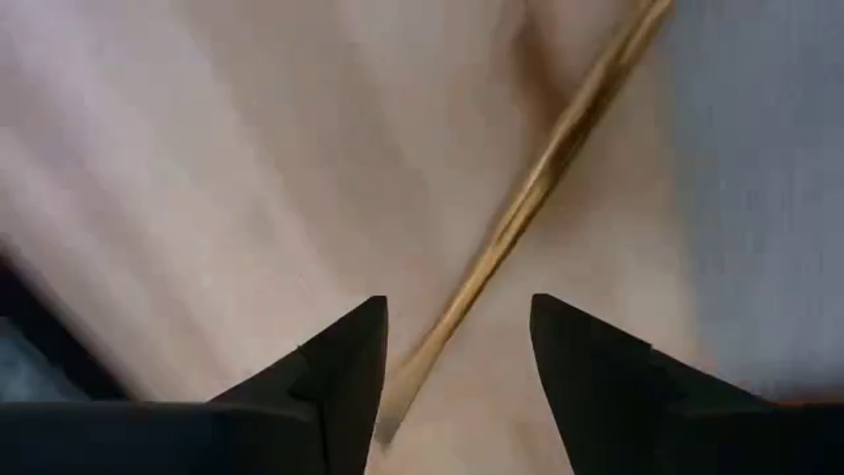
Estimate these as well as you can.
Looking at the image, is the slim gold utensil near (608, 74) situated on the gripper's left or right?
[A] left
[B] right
B
